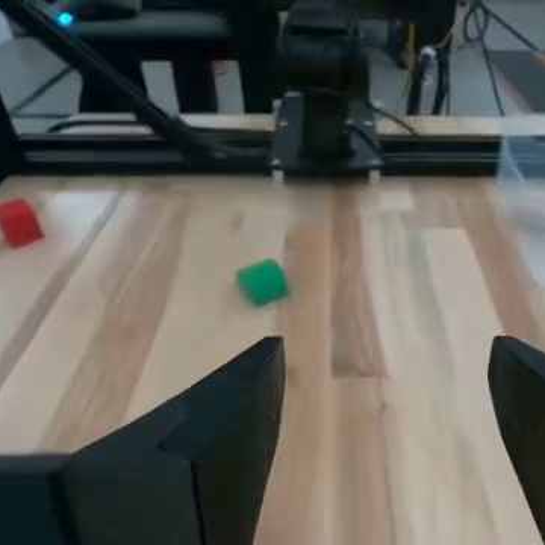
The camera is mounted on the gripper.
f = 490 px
Would a 8cm slot accommodate the red block near 14,214 widthwise? Format: JSON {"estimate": true}
In the actual world, the red block near 14,214 is how far from the small green block near 264,285, in cm? Format: JSON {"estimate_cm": 24.7}
Does a 2cm opening suffice to grasp the small green block near 264,285 across its width? Format: JSON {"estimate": false}
